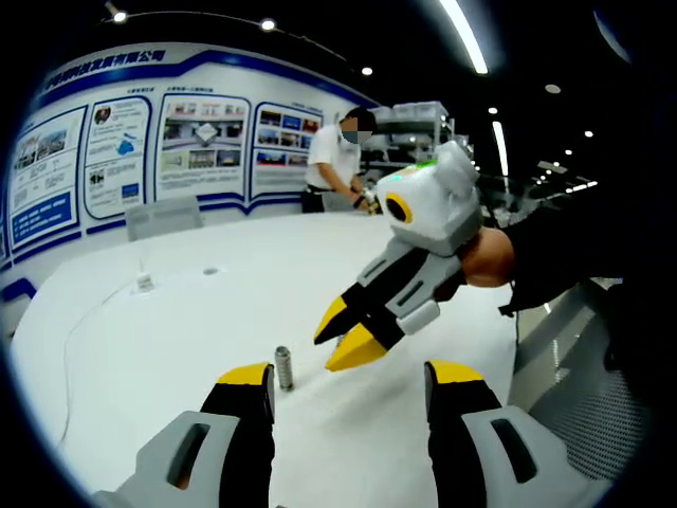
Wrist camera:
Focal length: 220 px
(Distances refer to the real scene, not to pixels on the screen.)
The point at <407, 243> and the point at <251, 213> sit about 8 feet from each other.
The point at <285, 274> and the point at <175, 360> sit about 1 foot from each other.
The point at <257, 145> and the point at <235, 163> sit about 1 foot from each other.
